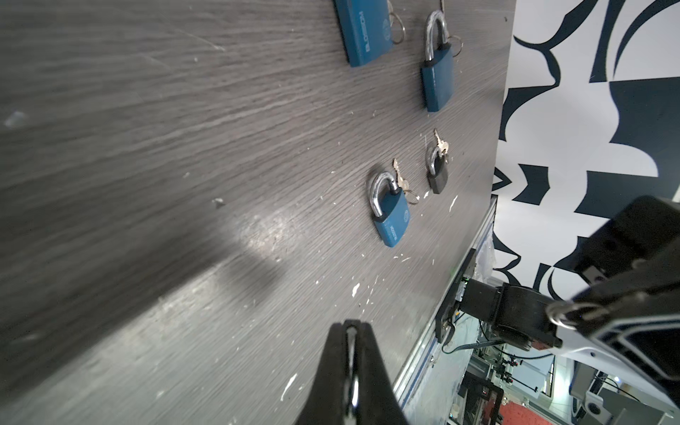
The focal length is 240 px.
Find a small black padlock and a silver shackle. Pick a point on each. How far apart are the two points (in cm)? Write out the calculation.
Small black padlock: pixel (437, 176), depth ~ 26.0 cm
Silver shackle: pixel (383, 176), depth ~ 18.1 cm
Difference in the image plane ~ 7.1 cm
Depth difference = 26.0 - 18.1 = 7.9 cm
Straight-line distance = sqrt(difference in the image plane**2 + depth difference**2) = sqrt(7.1**2 + 7.9**2) = 10.6 cm
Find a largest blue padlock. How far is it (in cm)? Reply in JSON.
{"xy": [362, 15], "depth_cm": 12.5}
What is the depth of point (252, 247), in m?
0.116
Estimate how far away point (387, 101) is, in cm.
18.0
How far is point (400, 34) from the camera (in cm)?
17.7
